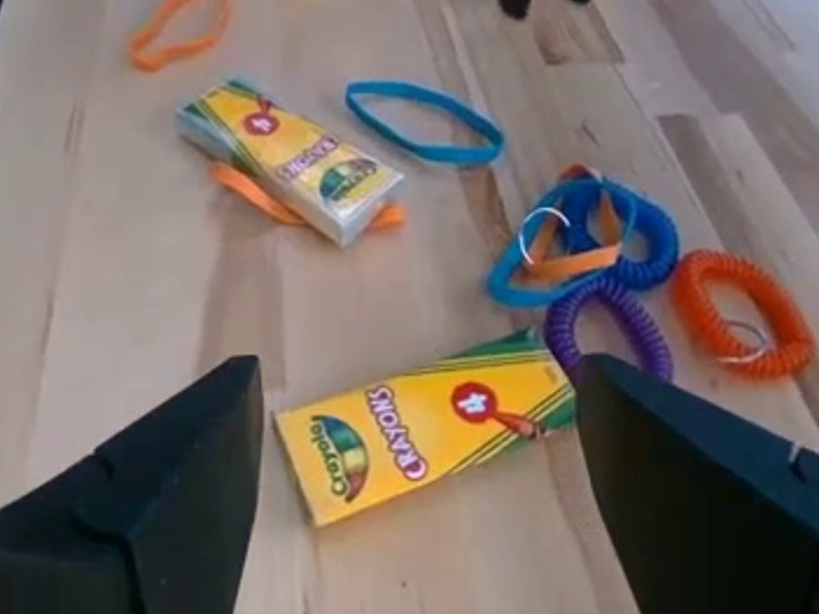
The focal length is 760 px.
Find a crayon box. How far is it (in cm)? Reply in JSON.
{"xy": [428, 426], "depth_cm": 23.8}
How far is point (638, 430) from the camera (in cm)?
8.6
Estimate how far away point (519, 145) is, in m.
0.342
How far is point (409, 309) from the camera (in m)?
0.282
